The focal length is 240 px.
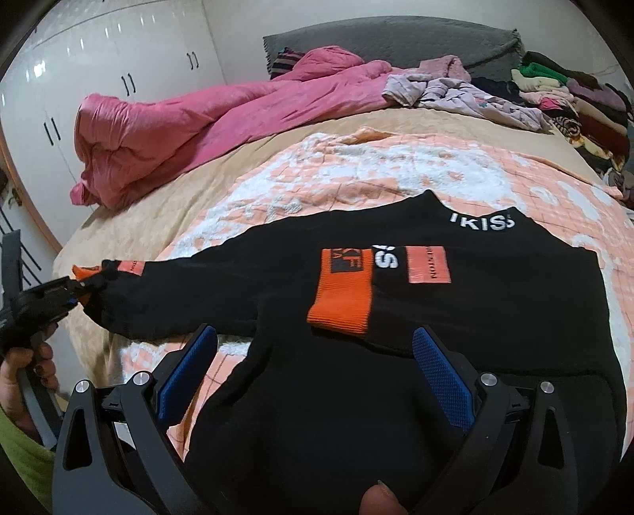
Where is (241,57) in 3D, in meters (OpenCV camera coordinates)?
(-0.786, -2.132, 1.803)

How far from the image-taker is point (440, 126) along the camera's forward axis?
0.552 metres

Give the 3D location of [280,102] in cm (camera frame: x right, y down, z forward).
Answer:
(-12.6, -56.9, 73.8)

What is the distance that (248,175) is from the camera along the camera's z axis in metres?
0.462

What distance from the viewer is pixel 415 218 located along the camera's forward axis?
26.3 centimetres

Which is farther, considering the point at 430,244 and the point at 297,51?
the point at 297,51

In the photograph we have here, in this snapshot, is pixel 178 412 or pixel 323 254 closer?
pixel 178 412

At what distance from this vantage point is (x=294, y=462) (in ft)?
0.400

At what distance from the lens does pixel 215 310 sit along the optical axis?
0.722 feet

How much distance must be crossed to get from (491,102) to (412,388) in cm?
100.7

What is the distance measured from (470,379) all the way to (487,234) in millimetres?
232

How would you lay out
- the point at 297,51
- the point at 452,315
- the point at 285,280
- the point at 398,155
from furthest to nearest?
1. the point at 297,51
2. the point at 398,155
3. the point at 285,280
4. the point at 452,315

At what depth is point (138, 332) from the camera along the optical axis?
223 millimetres

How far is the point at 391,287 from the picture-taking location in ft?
0.691

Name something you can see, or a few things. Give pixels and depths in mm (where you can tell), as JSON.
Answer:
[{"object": "grey pillow", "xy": [396, 40]}, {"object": "crumpled pink duvet", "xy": [178, 131], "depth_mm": 599}, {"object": "black sweater", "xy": [396, 376], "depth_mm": 156}]

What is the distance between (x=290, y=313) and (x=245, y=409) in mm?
90

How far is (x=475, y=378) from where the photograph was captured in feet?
0.212

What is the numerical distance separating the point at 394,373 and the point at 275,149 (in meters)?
0.595
